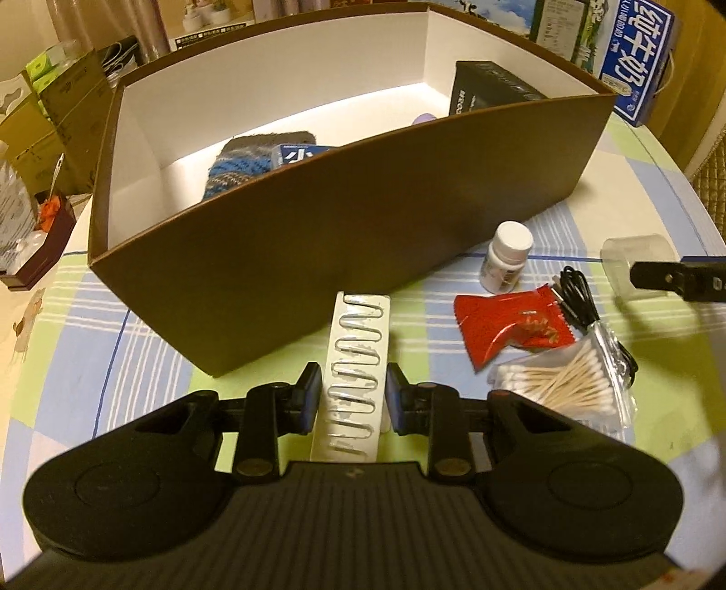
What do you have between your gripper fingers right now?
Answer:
I have a narrow, whitish item with a wavy pattern along its front between my fingers.
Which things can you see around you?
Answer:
I can see a big open box with a white inside, a small white bottle, a red packet, a bag of cotton swabs, a coiled black cable, a clear cup-like item and a blue carton on a checked tablecloth.
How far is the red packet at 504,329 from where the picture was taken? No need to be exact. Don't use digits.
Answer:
one hundred seventy-five millimetres
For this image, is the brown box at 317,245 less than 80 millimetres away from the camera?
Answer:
no
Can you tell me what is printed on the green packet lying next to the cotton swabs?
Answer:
The packet next to the cotton swabs is red, not green, and I can't make out what is printed on it.
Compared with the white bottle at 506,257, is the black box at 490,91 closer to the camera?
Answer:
no
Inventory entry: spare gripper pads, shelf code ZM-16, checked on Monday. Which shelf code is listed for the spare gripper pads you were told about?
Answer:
Shelf code ZM-16
